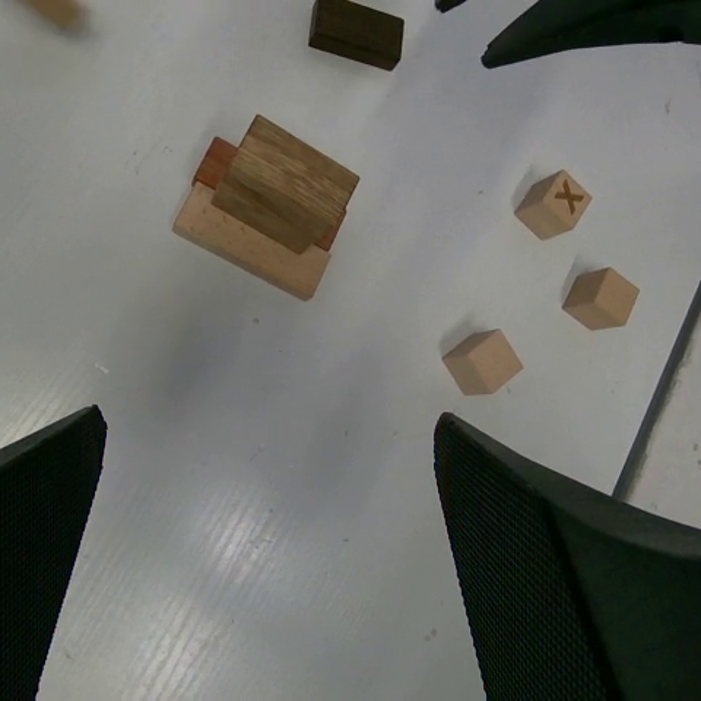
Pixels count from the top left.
Suppose the picture is mirrored left-to-right. Is the tan block at <484, 361> then to the left or right of the brown wood block at <205, 225>? Left.
Which side of the tan block at <484, 361>, right or left in the camera view, faces away from the brown wood block at <205, 225>? Right.
